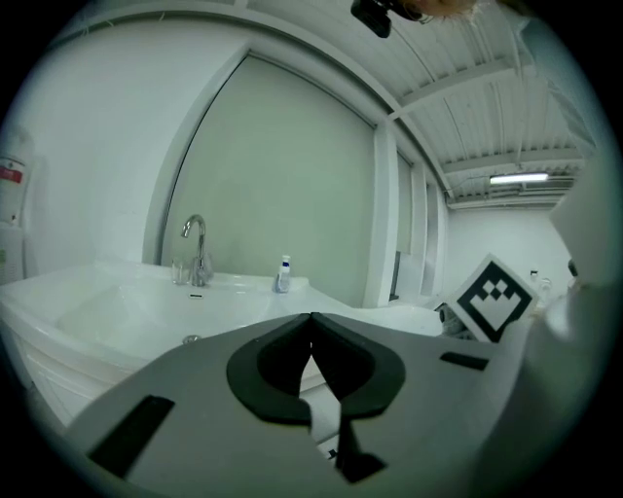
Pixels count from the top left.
How far is the spot at pixel (353,237) from where the picture was taken? Roughly is fine. Say it as you would aloud. Answer: one hundred fourteen centimetres
Estimate how far from the lens the spot at pixel (421,296) is. Roughly is fine. Say it as you would aloud. Answer: two hundred four centimetres
So how far away from us is the spot at pixel (317,136) in this picture? Roughly is fine. Say it as you would aloud. Answer: ninety-four centimetres
what depth is the spot at pixel (353,229) at
Roughly is fine. Say it as you would aloud. Answer: one hundred fourteen centimetres
How far is the spot at pixel (434,243) beyond the spot at pixel (215,146) as seen from the camera? Roughly is fine. Say it as you would aloud. Answer: one hundred forty-two centimetres
How far into the scene is the spot at pixel (432,193), counting from the camera? Roughly is fine. Say it as you would aloud. Answer: two hundred ten centimetres
